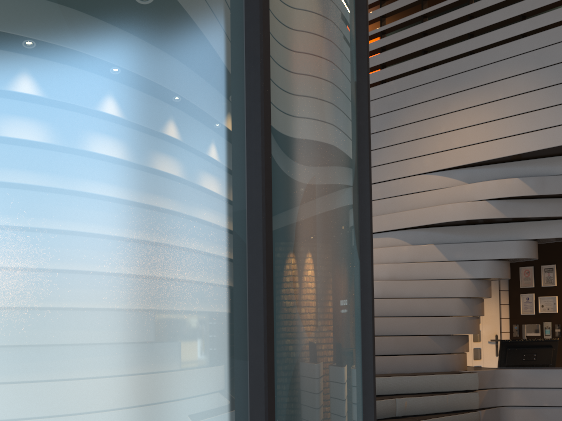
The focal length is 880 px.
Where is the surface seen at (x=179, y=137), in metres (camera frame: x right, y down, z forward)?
(-0.12, -0.09, 1.05)

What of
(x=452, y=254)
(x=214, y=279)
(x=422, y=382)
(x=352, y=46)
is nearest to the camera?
(x=214, y=279)

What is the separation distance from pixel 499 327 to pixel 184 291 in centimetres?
1090

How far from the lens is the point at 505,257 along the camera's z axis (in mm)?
8584

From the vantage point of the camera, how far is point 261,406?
3.66 feet

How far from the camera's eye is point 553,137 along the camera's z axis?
788 cm

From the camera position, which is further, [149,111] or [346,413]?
[346,413]

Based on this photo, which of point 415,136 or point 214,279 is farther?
point 415,136

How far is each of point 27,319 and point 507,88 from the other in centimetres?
788

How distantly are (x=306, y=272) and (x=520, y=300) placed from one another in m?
10.6

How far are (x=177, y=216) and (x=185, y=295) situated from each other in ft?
0.31

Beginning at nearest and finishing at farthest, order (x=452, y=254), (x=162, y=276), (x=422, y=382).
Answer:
(x=162, y=276) → (x=422, y=382) → (x=452, y=254)

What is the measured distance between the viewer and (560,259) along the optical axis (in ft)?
36.3

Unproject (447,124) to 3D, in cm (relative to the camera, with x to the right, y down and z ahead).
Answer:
(162, -83, 882)

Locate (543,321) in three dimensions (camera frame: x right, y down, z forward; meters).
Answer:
(3.27, 1.40, 11.17)

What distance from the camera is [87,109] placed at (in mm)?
940

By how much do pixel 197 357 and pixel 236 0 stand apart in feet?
1.55

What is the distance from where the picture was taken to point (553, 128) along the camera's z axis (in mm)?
7878

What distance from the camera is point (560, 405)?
8651mm

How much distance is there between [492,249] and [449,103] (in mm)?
1483

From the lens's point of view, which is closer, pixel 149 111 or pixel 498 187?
pixel 149 111

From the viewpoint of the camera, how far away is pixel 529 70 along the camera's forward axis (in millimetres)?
8126

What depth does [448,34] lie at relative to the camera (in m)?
8.91
